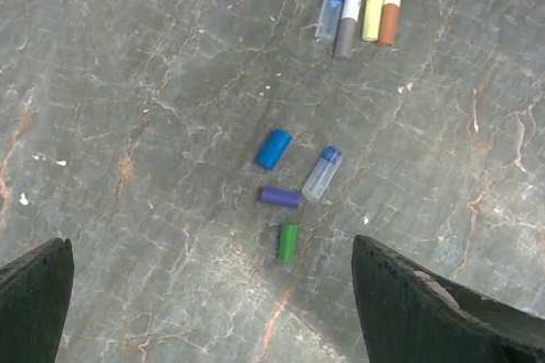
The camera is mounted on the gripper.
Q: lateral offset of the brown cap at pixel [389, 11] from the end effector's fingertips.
Approximately 137mm right.
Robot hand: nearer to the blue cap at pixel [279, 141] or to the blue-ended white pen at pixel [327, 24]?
Nearer: the blue cap
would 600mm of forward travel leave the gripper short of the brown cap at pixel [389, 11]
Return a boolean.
false
